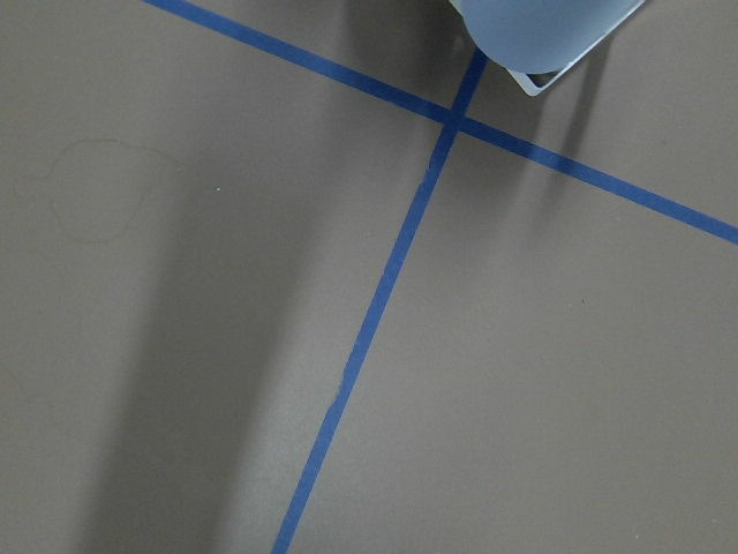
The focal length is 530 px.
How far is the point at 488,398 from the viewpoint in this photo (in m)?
0.364

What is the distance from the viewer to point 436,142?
352 millimetres

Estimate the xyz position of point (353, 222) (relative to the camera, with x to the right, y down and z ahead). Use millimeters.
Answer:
(-11, -35, 354)

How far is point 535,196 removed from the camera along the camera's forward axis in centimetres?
35.5

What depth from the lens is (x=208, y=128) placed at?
348 mm

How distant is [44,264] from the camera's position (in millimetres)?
352

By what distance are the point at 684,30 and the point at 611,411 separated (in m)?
0.259

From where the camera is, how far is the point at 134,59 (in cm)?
34.4

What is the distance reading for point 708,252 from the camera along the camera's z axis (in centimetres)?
36.0

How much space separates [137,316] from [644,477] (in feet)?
1.195

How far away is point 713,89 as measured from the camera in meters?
0.353

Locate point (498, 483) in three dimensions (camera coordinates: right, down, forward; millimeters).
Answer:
(90, 144, 368)

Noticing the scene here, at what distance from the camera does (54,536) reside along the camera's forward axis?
1.195ft

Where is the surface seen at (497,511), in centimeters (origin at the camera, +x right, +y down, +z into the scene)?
(8.9, 16.4, 36.9)

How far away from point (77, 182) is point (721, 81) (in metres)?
0.431

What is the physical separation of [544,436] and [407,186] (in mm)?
196

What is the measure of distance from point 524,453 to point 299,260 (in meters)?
0.203

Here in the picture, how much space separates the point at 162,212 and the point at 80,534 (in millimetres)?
229
